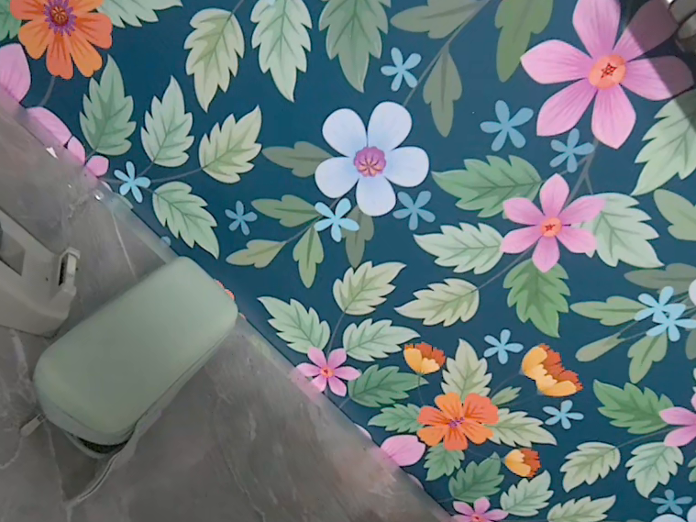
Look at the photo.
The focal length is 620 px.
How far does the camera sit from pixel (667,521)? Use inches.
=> ~25.1 in
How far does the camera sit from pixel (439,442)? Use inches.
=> ~24.9 in
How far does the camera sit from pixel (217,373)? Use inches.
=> ~19.9 in
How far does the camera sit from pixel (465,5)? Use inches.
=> ~17.6 in
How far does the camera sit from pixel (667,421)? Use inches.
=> ~22.9 in
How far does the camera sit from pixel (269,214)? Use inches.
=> ~21.3 in
